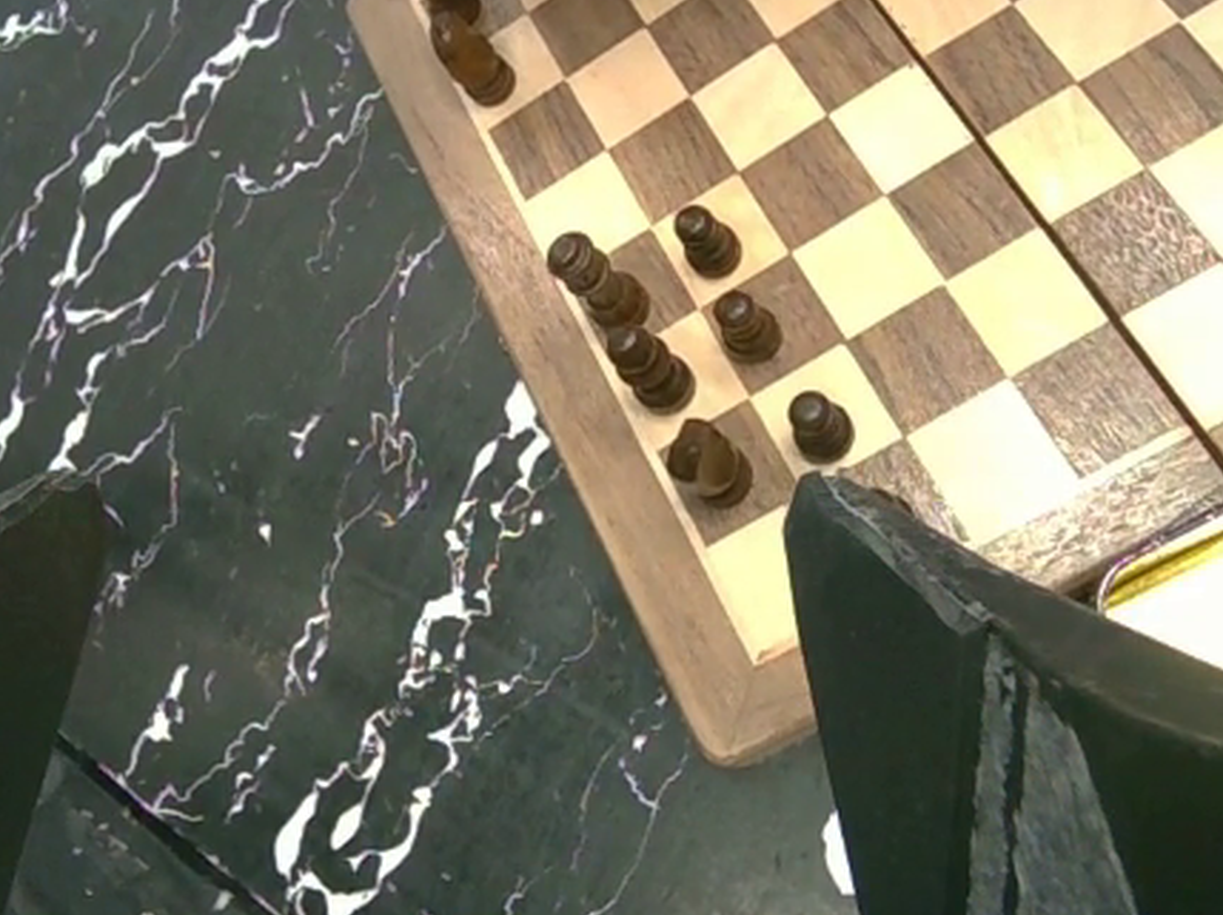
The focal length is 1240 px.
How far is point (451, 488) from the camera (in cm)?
39.5
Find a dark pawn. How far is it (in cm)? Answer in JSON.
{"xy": [714, 249], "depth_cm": 34.1}
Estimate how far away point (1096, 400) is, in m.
0.304
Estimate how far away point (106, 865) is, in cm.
40.8
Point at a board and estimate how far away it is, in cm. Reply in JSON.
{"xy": [728, 92], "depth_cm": 36.9}
